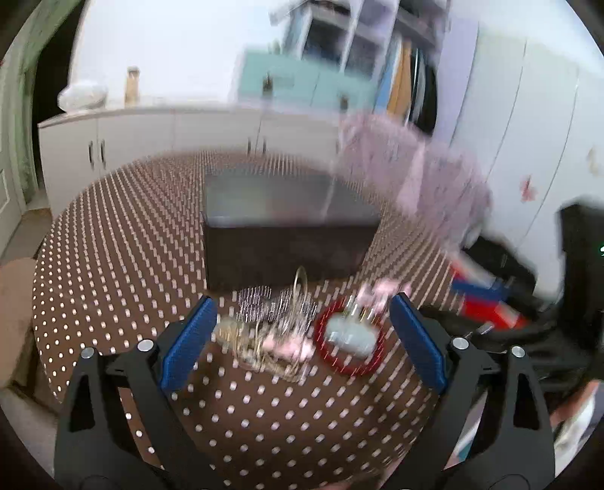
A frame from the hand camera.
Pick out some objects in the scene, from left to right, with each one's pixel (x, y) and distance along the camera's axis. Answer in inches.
white cabinet: [123, 140]; 27.5 in
small wooden bottle: [131, 94]; 32.0 in
white cabinet: [235, 129]; 35.1 in
dark brown box: [258, 229]; 5.8 in
pink hair clip: [299, 347]; 5.4 in
white cabinet: [316, 141]; 41.7 in
pink sheer fabric: [444, 189]; 35.1 in

